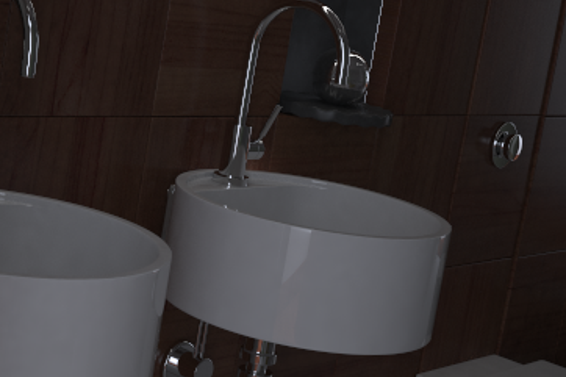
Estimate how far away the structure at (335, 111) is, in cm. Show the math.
Edge pixels: (279, 100), (391, 120)
True span ≈ 19.9 cm
Apparent span = √((391 - 279)² + (120 - 100)²) = 114 px
Focal length ≈ 1390 px
Depth = focal length × true span / apparent span = 1390 × 19.9 / 114 = 242.6 cm
